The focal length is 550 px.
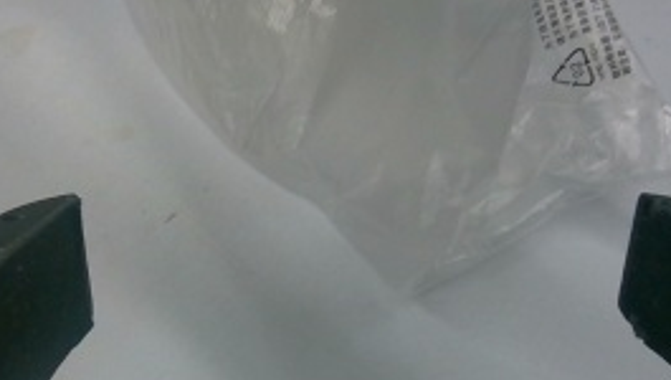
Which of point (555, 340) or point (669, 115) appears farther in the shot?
point (669, 115)

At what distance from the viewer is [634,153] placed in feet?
0.80

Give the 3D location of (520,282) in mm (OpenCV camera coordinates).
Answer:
(72, 36, 220)

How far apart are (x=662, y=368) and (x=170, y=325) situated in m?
0.18

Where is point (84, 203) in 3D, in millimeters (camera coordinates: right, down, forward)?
(-108, 6, 231)

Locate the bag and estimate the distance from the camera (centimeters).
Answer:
(376, 77), 25.5 centimeters

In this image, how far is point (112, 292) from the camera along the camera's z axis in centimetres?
21.5

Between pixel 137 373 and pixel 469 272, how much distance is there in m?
0.13

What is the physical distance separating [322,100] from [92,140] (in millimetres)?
107

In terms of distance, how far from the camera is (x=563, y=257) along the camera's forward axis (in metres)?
0.23

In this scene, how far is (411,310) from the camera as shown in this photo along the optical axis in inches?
8.42

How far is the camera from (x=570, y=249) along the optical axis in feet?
0.74

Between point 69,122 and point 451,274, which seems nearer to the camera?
point 451,274

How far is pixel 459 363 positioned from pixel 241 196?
0.11 m

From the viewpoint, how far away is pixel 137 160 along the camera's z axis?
9.47 inches

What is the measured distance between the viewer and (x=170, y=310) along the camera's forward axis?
0.697ft

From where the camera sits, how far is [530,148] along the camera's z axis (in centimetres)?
24.2
